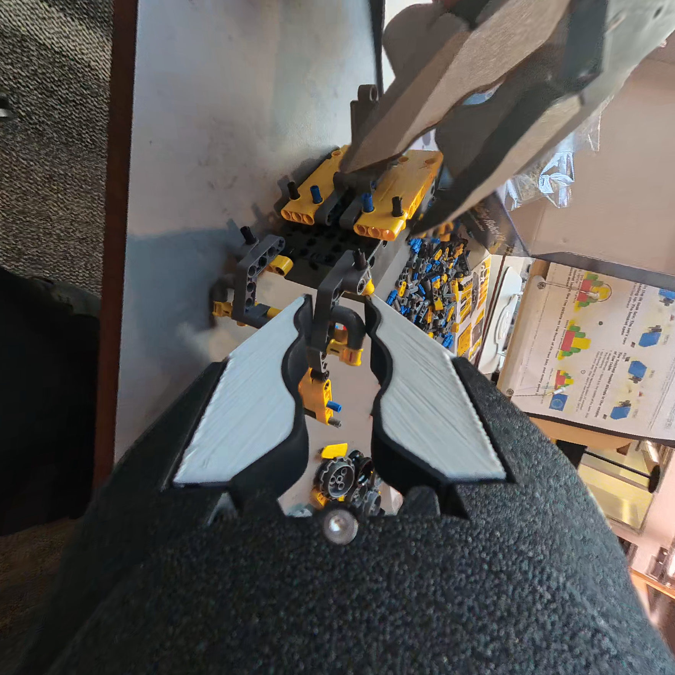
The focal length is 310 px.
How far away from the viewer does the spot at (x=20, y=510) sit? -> Around 21.7 cm.
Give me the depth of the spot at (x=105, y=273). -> Depth: 14.2 cm.
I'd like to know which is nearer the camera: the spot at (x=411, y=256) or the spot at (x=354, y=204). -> Going with the spot at (x=354, y=204).
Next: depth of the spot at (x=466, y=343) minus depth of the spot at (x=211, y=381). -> Around 43.8 cm deeper.
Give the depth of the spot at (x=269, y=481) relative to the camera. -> It's roughly 6.8 cm from the lens.
